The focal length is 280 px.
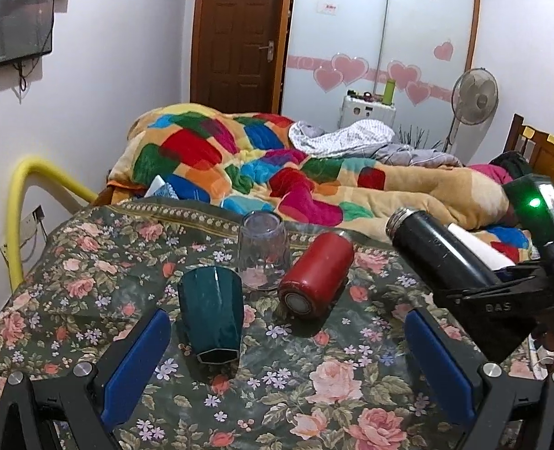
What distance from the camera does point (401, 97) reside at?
1.905m

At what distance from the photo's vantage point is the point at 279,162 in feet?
2.833

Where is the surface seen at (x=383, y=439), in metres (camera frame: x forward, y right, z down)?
(0.199, 0.101, 0.208)

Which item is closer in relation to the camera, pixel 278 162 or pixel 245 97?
pixel 278 162

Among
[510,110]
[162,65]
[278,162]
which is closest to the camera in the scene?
[278,162]

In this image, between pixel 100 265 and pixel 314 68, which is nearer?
pixel 100 265

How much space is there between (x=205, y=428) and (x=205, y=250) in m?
0.263

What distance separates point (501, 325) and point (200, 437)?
286 millimetres

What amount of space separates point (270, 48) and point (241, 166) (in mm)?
2069

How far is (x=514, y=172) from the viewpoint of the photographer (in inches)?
40.42

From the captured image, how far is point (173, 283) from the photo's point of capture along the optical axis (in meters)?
0.359

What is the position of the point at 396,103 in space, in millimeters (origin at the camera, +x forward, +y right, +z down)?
(1938, 933, -966)

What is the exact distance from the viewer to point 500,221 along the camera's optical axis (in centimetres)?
65.8

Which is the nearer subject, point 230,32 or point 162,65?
point 162,65

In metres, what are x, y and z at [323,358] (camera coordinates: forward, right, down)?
(0.278, 0.050, 0.145)

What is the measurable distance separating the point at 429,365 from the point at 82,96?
5.603 feet

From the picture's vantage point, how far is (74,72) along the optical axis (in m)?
1.001

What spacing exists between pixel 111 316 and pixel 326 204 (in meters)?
0.553

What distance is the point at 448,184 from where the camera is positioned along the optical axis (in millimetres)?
686

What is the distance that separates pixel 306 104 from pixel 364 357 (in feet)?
6.808

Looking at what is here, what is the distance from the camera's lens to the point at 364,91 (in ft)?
6.328

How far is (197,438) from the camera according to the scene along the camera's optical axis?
196 mm

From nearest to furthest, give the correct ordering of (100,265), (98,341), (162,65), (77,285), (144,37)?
(98,341) < (77,285) < (100,265) < (144,37) < (162,65)
